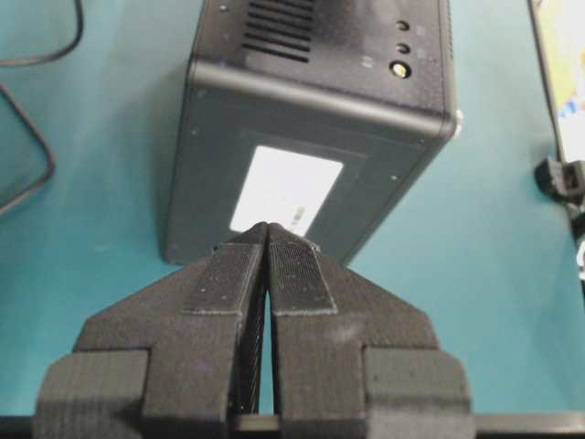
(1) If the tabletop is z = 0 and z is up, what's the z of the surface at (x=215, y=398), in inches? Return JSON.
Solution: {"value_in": 12.2}
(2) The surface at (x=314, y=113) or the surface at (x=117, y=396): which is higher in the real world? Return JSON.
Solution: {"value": "surface at (x=117, y=396)"}
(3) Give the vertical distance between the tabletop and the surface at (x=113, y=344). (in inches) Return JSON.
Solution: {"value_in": 11.9}
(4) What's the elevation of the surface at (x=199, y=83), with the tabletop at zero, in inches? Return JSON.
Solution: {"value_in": 7.4}
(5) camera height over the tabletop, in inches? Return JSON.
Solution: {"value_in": 14.8}
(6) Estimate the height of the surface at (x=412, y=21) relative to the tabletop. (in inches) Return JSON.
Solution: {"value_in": 7.7}
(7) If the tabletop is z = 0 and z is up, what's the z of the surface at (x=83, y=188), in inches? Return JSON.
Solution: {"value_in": 0.0}
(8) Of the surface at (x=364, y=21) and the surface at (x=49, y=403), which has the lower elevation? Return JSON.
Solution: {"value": "surface at (x=364, y=21)"}
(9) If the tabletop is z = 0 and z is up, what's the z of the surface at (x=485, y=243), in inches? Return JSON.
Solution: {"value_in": 0.0}
